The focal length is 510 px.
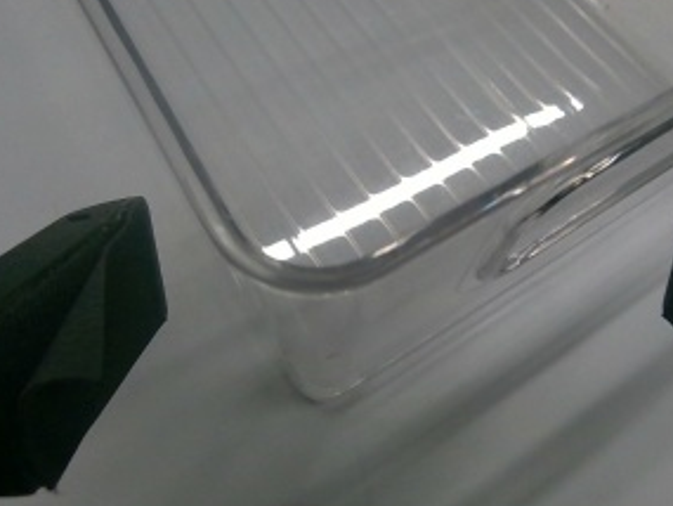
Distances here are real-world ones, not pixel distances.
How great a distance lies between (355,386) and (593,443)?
5.8cm

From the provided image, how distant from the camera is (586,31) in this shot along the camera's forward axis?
0.17m

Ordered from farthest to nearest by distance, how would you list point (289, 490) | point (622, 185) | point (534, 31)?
point (534, 31), point (622, 185), point (289, 490)

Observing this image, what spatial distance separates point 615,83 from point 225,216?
13.1 cm

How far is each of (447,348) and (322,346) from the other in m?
0.03

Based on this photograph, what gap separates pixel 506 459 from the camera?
11.3 centimetres

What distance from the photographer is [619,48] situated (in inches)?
6.55

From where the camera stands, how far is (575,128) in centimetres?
15.2

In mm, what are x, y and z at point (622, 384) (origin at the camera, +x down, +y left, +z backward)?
(33, -71, -120)

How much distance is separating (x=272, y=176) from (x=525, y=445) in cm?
9.4

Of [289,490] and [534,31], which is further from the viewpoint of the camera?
[534,31]

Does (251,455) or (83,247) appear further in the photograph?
(251,455)

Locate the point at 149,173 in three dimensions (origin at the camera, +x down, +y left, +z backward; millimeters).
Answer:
(-21, 49, -143)

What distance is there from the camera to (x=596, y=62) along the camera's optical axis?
0.16 m

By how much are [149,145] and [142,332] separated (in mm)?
77

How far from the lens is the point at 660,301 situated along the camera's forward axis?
0.13 m

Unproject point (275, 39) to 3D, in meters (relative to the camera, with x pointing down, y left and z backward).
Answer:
(-0.068, 0.019, -0.164)

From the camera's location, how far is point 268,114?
0.15 metres

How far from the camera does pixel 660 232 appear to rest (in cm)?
13.7

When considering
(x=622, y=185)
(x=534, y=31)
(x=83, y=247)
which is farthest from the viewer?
(x=534, y=31)

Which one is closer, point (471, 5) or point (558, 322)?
point (558, 322)

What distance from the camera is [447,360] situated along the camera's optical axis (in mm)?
122

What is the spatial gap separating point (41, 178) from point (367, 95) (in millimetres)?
92
